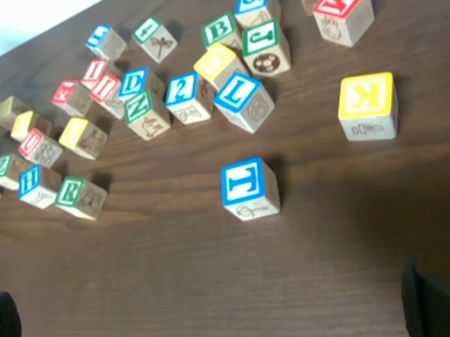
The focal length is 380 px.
(1) If this image loads line by line from the bottom up, which of the blue-faced cube located at [249, 193] or the wooden cube located at [367, 110] appears on screen first?
Solution: the blue-faced cube
(2) If the photo is revealed on screen with an upward wipe, which of the blue-faced cube located at [249, 193] or the wooden cube located at [367, 110] shows up first?
Solution: the blue-faced cube
(3) If the wrist camera were aimed at the wooden cube located at [367, 110], which way should it pan to aim at the blue-faced cube located at [249, 193], right or left?
Solution: left
(4) From the camera's view, a person staring at the blue-faced cube located at [249, 193] hears 'look at the wooden cube located at [367, 110]'. Which way do they turn, left or right?
Solution: right
